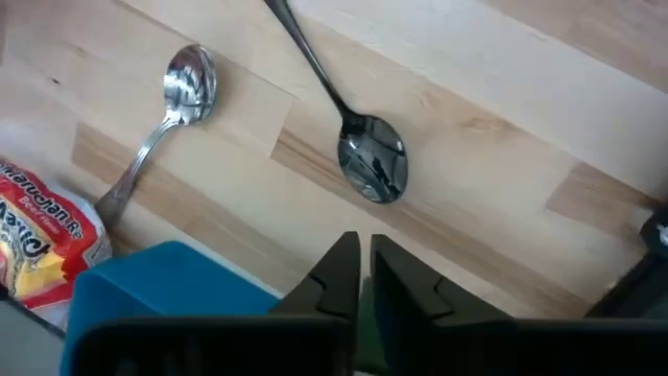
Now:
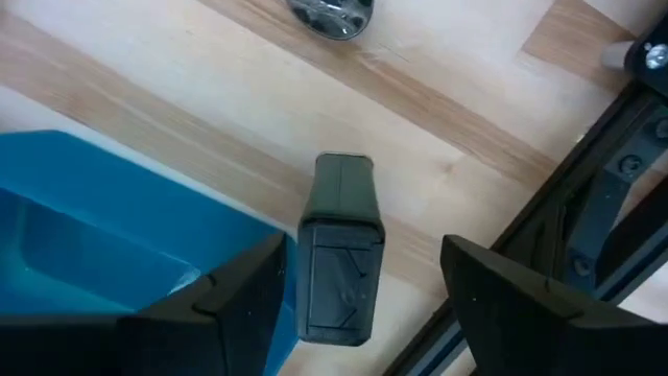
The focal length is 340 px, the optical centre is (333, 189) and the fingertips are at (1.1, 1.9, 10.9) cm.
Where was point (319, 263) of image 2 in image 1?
out of view
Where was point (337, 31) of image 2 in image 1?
[382, 197]
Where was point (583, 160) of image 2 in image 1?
[614, 310]
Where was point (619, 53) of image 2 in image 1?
[640, 221]
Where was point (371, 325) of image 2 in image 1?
out of view
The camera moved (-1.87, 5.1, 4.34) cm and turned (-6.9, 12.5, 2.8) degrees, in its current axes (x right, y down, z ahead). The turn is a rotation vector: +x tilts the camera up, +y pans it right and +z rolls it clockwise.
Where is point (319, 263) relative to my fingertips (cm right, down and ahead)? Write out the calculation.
Match in image 1: out of view, so can't triangulate
Depth by eye ≈ 12.3 cm
Right of the camera = (x − centre x) × depth / focal length = (319 − 333) × 12.3 / 340 = -0.5 cm
Down from the camera = (y − centre y) × depth / focal length = (263 − 189) × 12.3 / 340 = 2.7 cm
From the fingertips = (right, down, depth) − fingertips = (-0.5, 2.7, 12.3) − (1.1, 1.9, 10.9) = (-1.6, 0.8, 1.4) cm
If I closed now, would that point be between the fingertips? maybe
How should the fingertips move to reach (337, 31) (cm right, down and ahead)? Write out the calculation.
Match in image 1: (382, 197)
Lens distortion: small
With the camera's turn undone = (382, 197) rotated by (6.9, -12.5, -2.8) degrees = (307, 155)
Shift in y = 155 − 31 = 124 px
Pixels from centre = 155 − 189 = -34 px
Depth = (focal length × move down − pixels from centre × move ahead) / shift = (340 × 5.1 − (-34) × 4.34) / 124 = (1734 − (-147.56)) / 124 = 1881.56 / 124 = 15.2 cm
Right of the camera = (x − centre x) × depth / focal length = (337 − 333) × 15.2 / 340 = 0.2 cm
Down from the camera = (y − centre y) × depth / focal length = (31 − 189) × 15.2 / 340 = -7.1 cm
From the fingertips = (right, down, depth) − fingertips = (0.2, -7.1, 15.2) − (1.1, 1.9, 10.9) = (-0.9, -9.0, 4.3) cm
If I closed now, would that point be between the fingertips? no
